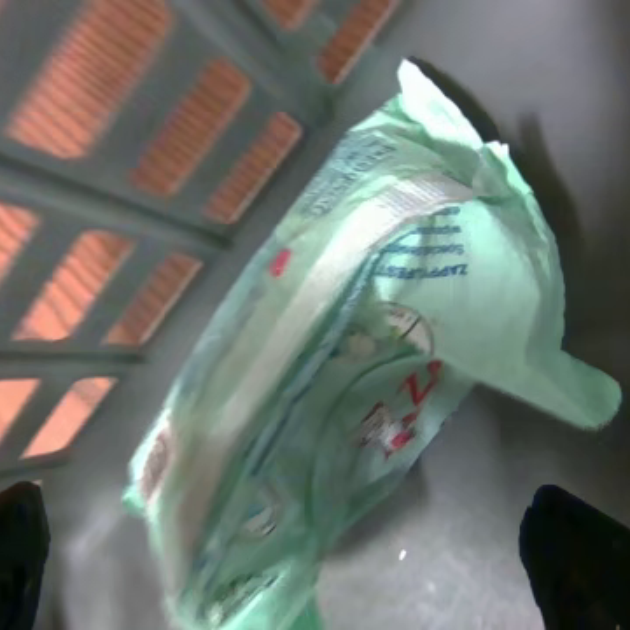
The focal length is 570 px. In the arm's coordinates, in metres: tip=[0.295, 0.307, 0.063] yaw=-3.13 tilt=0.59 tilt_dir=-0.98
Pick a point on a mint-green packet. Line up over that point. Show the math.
Mint-green packet: pixel (391, 307)
Going straight down, the gripper lands at: (301, 496)
Offset right in the image: about 0.018 m
Offset up in the image: about 0.036 m
Image right, in the arm's axes = (cos(yaw), sin(yaw)) = (cos(-3.13), sin(-3.13)) = (-1.000, -0.012)
Image up, in the arm's axes = (-sin(yaw), cos(yaw)) = (0.012, -1.000)
Move = offset right * image right + offset up * image up = 0.018 * (-1.000, -0.012) + 0.036 * (0.012, -1.000) = (-0.018, -0.036) m
Target = tip + move = (0.295, 0.307) + (-0.018, -0.036) = (0.277, 0.271) m
Distance to move = sqrt((-0.018)^2 + (-0.036)^2) = 0.040 m
Lined up before the move (within 0.02 m)? 0.040 >= 0.02, so no
